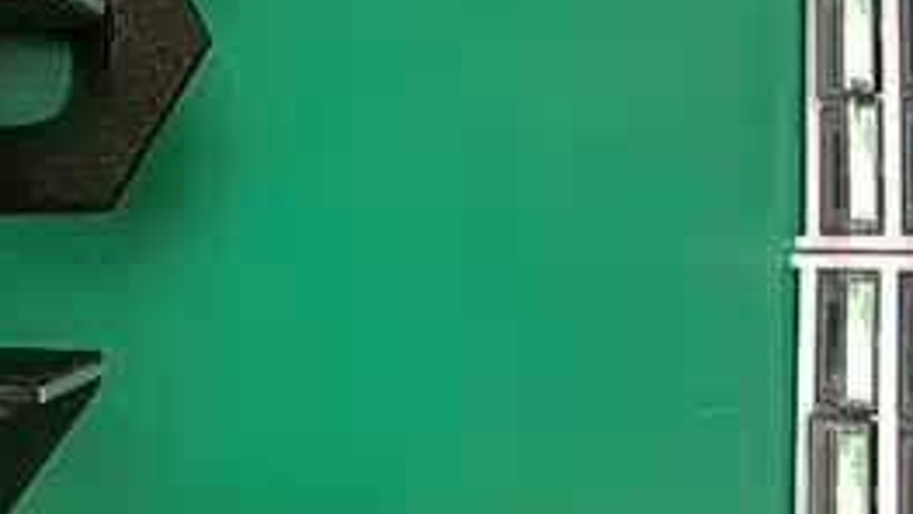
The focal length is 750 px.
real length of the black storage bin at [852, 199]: 72 mm
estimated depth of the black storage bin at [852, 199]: 405 mm
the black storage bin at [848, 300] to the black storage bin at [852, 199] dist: 54 mm
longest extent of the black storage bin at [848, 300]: 71 mm
